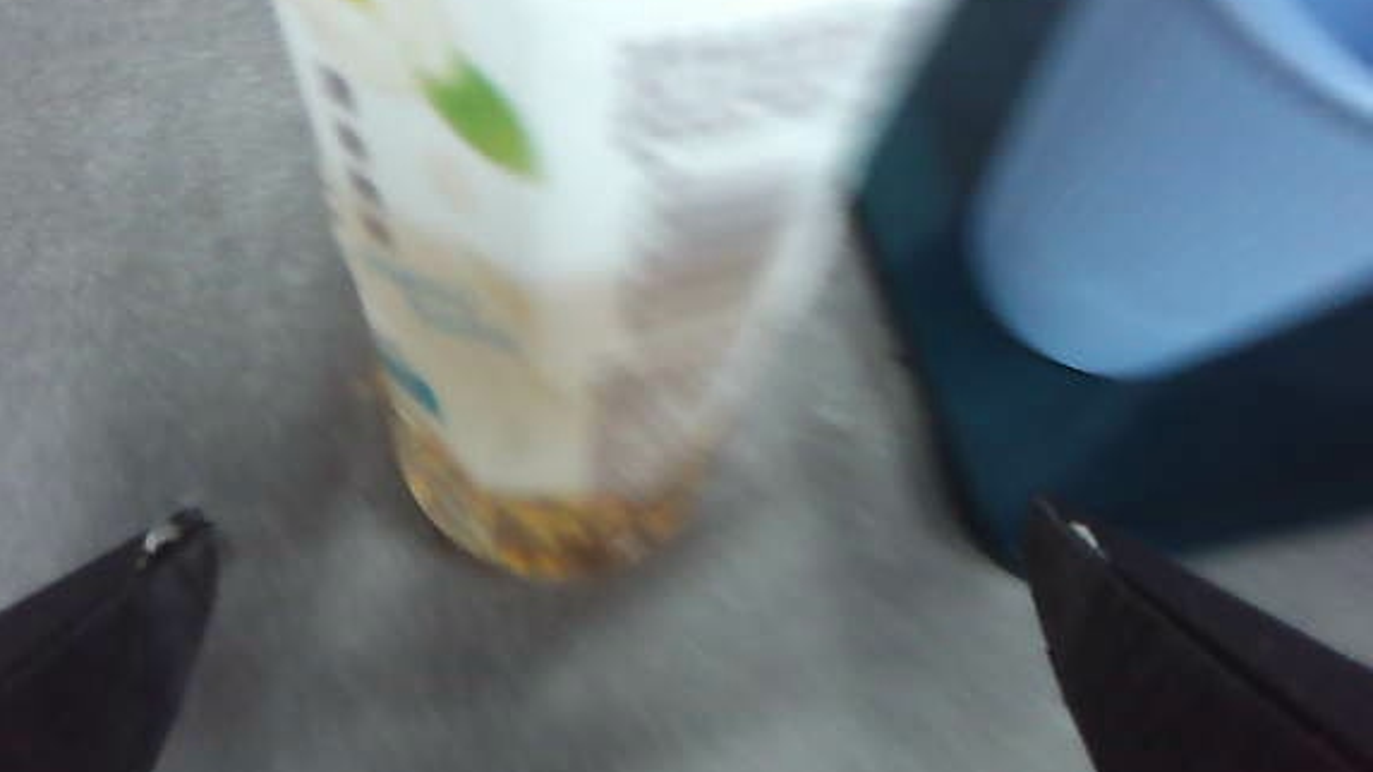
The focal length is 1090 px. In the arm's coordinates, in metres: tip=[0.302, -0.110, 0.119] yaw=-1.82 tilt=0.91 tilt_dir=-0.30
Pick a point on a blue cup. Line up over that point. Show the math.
Blue cup: pixel (1172, 209)
Going straight down, the gripper lands at: (600, 712)
Gap right in the image ≈ 0.094 m
Gap up in the image ≈ 0.066 m
Image right, in the arm's axes = (cos(yaw), sin(yaw)) = (cos(-1.82), sin(-1.82)) = (-0.247, -0.969)
Image up, in the arm's axes = (-sin(yaw), cos(yaw)) = (0.969, -0.247)
Move = gap right * image right + gap up * image up = 0.094 * (-0.247, -0.969) + 0.066 * (0.969, -0.247) = (0.041, -0.107) m
New position = tip + move = (0.302, -0.110) + (0.041, -0.107) = (0.343, -0.217) m
Distance to move = sqrt(0.041^2 + (-0.107)^2) = 0.115 m
Already lined up (within 0.02 m)? 0.115 >= 0.02, so no
